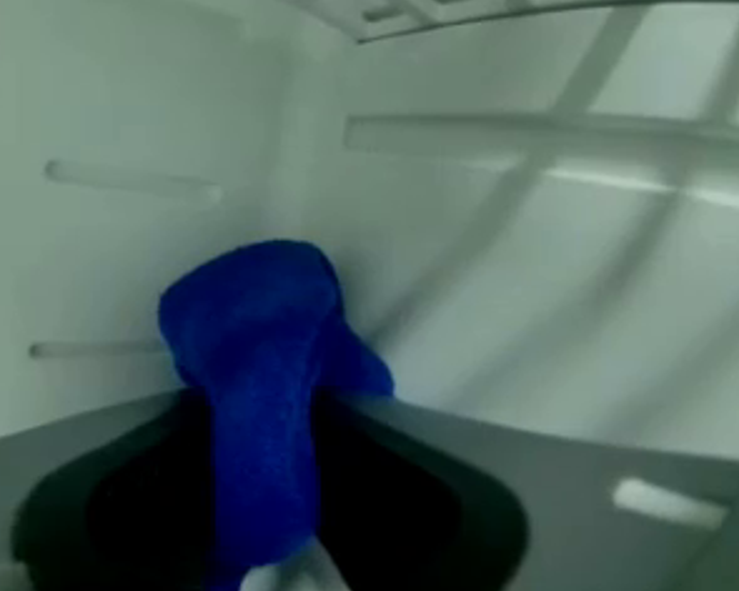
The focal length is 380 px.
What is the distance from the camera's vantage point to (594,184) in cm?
8.2

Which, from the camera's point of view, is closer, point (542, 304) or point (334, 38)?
point (542, 304)

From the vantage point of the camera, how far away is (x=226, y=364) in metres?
0.089

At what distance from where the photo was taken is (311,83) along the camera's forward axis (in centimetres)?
12.6

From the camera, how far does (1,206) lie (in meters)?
0.072

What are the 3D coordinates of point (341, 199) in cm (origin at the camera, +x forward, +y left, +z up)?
(12.9, 0.9, 3.3)

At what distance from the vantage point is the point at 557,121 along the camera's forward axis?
0.085m

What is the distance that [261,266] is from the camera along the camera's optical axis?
0.329 feet

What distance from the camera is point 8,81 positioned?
60mm

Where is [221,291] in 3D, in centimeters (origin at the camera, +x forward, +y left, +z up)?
(9.5, 3.8, 0.0)

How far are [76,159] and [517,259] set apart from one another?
124 millimetres

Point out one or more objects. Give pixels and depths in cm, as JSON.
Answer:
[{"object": "blue cloth", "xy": [256, 369], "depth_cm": 8.9}]

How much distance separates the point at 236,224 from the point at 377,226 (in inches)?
1.96

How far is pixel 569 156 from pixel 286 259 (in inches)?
2.99

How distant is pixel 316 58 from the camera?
4.88 inches

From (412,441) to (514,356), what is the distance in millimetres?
35

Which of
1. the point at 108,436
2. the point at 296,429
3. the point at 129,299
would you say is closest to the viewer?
the point at 108,436

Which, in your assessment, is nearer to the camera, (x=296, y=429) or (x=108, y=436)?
(x=108, y=436)
